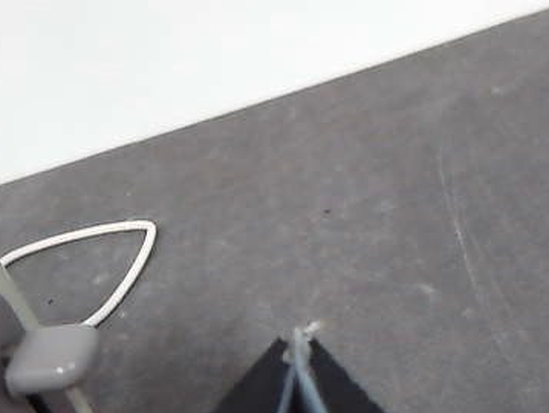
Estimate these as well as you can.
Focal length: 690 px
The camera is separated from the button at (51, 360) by 0.240 meters.
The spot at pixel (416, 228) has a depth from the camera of 0.481 meters.
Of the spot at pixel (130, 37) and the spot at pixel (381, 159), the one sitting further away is the spot at pixel (130, 37).
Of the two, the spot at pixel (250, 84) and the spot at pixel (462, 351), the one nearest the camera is the spot at pixel (462, 351).
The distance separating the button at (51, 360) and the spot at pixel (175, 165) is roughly 0.467 meters.
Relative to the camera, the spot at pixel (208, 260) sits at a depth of 0.527 meters.
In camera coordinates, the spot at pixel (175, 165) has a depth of 0.697 meters.
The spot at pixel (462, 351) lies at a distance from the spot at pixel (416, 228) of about 0.128 meters.
